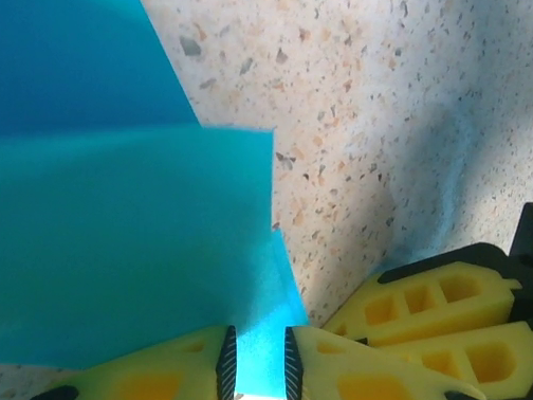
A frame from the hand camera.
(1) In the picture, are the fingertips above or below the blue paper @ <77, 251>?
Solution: below
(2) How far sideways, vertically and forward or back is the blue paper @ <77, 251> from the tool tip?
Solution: 3.0 cm left, 3.4 cm up and 1.3 cm back
